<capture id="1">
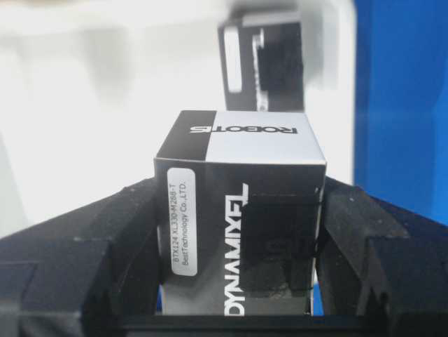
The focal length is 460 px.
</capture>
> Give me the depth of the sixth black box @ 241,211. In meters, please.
Around 0.13 metres.
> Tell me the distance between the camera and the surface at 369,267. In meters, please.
Around 0.09 metres.
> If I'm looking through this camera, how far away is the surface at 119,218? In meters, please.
Around 0.11 metres.
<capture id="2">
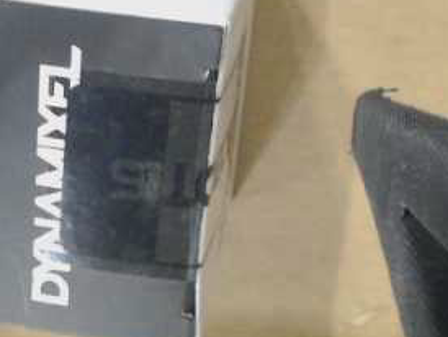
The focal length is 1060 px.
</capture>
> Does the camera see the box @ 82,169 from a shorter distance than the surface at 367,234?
Yes.
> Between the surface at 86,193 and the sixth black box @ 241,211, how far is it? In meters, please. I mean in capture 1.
Around 0.27 metres.
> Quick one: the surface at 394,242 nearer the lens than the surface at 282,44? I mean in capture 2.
Yes.
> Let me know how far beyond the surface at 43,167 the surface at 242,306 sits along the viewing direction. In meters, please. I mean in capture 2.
Around 0.08 metres.
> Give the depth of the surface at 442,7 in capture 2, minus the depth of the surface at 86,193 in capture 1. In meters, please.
-0.18 metres.
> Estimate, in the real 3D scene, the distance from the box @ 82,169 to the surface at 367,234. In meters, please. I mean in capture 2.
Around 0.08 metres.
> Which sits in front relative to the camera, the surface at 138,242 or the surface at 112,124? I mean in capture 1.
The surface at 138,242.
